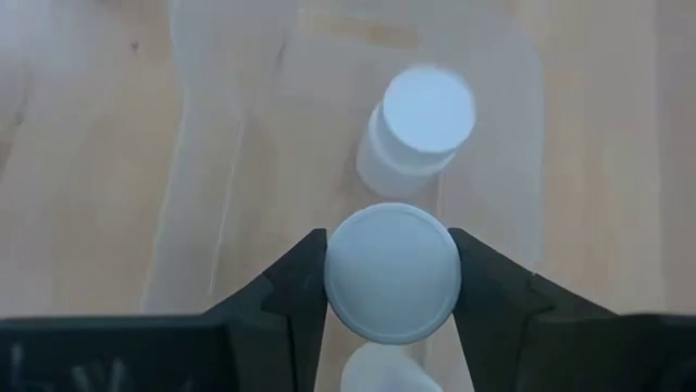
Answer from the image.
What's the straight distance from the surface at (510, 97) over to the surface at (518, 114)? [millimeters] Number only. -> 12
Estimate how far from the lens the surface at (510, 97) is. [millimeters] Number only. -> 217
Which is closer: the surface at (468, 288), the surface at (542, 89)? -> surface at (468, 288)
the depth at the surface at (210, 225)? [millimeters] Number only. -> 194
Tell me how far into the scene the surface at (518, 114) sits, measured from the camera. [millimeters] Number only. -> 215
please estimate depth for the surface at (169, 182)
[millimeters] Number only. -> 197
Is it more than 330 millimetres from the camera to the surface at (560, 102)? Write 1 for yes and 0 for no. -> 0
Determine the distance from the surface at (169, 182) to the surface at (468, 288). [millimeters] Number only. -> 175
